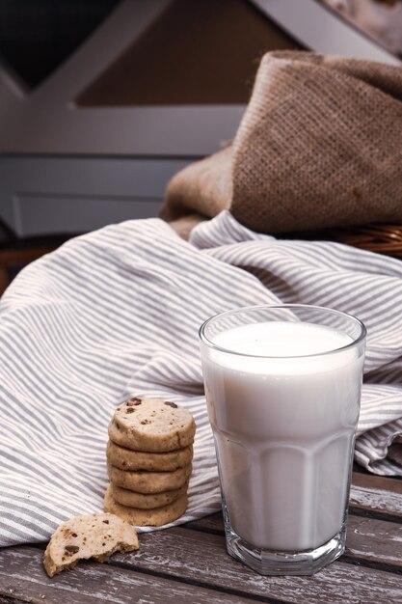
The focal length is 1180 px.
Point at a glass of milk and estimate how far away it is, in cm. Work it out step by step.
Location: (284, 430)
Endpoints: (281, 307), (286, 573)
Size in the image = √((286 - 281)² + (573 - 307)²) = 266 px
True size ≈ 14.0 cm
Distance from the camera = focal length · true size / size in the image = 1180 · 14.0 / 266 = 62.1 cm
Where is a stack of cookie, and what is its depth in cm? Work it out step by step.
Location: (149, 461)
Endpoints: (144, 525), (154, 398)
Size in the image = √((154 - 144)² + (525 - 398)²) = 127 px
True size ≈ 7.0 cm
Distance from the camera = focal length · true size / size in the image = 1180 · 7.0 / 127 = 65.0 cm
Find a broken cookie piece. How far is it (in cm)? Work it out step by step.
Location: (88, 540)
Endpoints: (44, 555), (132, 528)
Size in the image = √((132 - 44)² + (555 - 528)²) = 92 px
True size ≈ 4.9 cm
Distance from the camera = focal length · true size / size in the image = 1180 · 4.9 / 92 = 62.8 cm
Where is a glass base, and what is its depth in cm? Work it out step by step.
Location: (285, 558)
Endpoints: (230, 555), (340, 555)
Size in the image = 340 - 230 = 110 px
True size ≈ 5.8 cm
Distance from the camera = focal length · true size / size in the image = 1180 · 5.8 / 110 = 62.2 cm
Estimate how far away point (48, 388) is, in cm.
77.5
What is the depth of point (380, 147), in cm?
82.2
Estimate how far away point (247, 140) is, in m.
0.842
